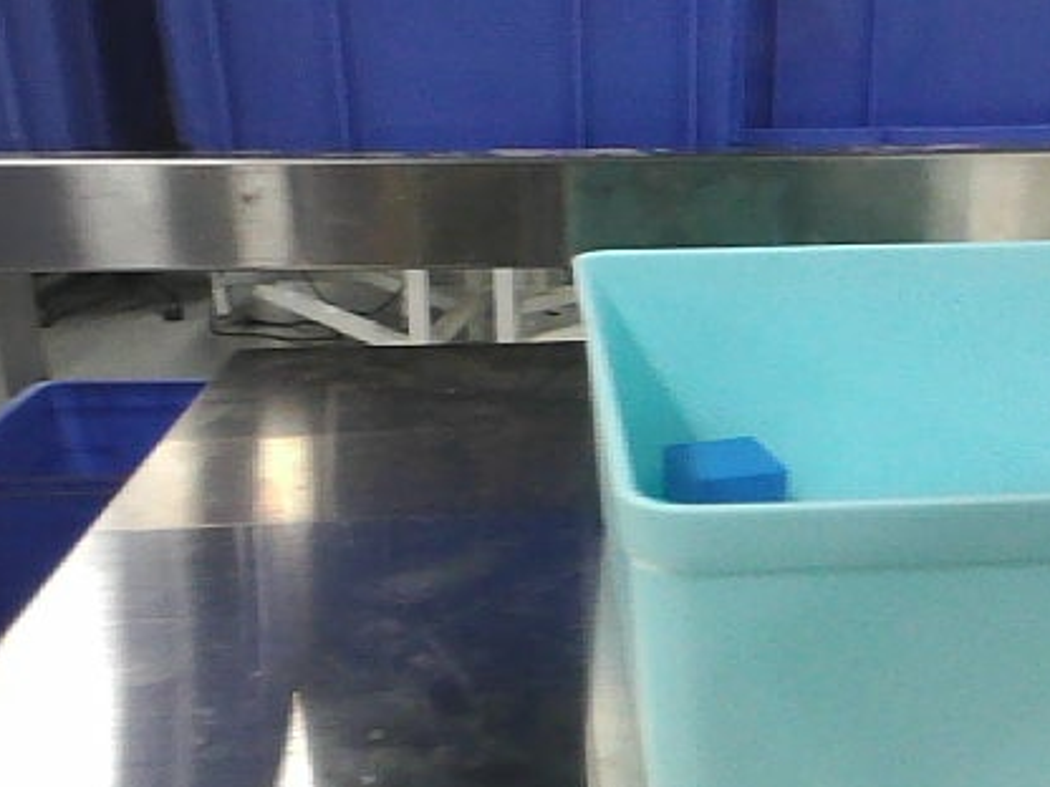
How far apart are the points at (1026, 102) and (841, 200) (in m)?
0.263
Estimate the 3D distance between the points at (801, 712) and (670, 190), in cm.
47.1
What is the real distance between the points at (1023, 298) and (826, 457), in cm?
9.3
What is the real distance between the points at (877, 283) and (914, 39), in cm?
45.5
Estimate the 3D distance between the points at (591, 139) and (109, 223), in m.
0.275
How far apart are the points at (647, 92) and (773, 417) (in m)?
0.341
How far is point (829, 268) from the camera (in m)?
0.455
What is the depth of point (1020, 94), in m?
0.854
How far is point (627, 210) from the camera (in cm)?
67.5
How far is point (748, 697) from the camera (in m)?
0.250
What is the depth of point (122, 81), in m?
0.803
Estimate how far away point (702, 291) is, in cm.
45.5
